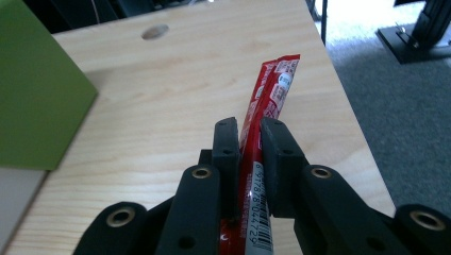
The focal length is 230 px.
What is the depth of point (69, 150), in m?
0.252
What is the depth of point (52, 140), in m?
0.233
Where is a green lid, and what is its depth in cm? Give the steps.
Location: (36, 100)
Edges: (48, 32), (48, 170)
Size in the image = 170 - 32 = 138 px
True size ≈ 14.5 cm
Distance from the camera = focal length * true size / size in the image = 230 * 14.5 / 138 = 24.2 cm
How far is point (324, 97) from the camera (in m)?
0.222
